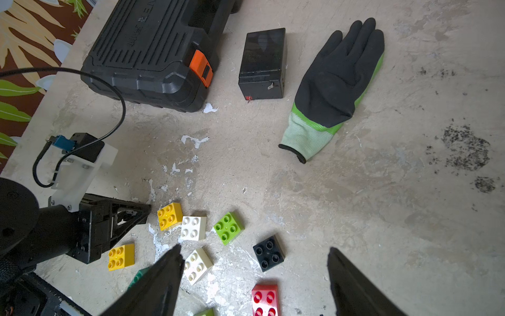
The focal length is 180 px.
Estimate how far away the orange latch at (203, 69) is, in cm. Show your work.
Real size ≈ 5.0 cm
Edges: (193, 56), (211, 79)
Size in pixels = √((211 - 193)² + (79 - 56)²) = 29 px
Distance = focal length · real size / size in pixels = 180 · 5.0 / 29 = 31.0 cm
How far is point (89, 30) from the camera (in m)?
0.556
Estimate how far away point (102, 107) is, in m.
0.437
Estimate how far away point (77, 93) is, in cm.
48.0
